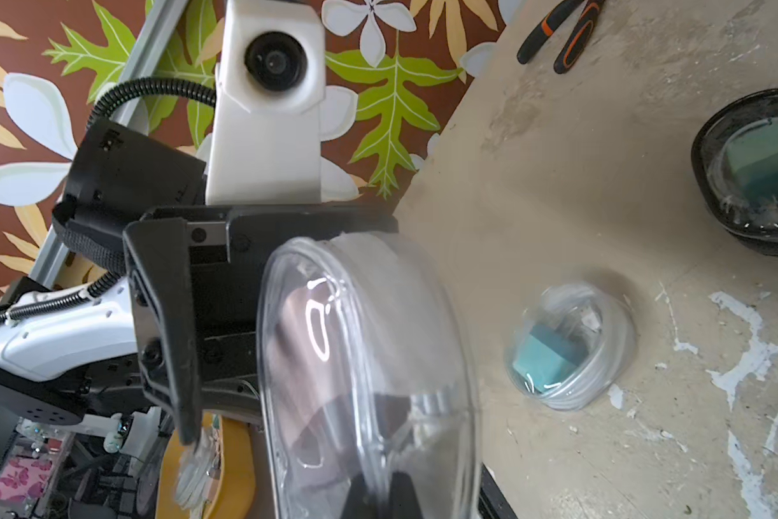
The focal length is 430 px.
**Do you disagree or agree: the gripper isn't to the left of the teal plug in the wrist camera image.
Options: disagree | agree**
disagree

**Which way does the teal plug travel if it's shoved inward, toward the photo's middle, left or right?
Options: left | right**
left

